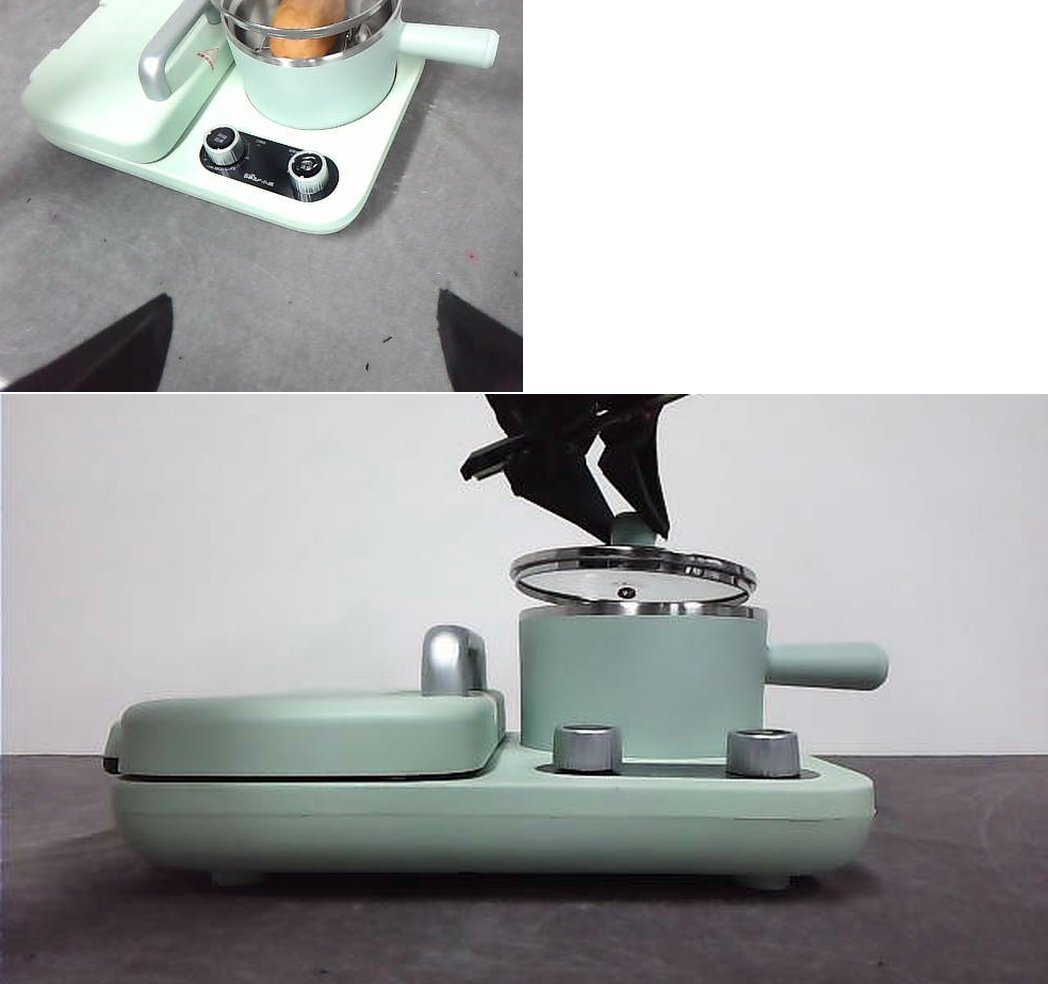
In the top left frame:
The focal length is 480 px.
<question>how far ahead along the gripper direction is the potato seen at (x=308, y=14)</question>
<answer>approximately 33.6 cm</answer>
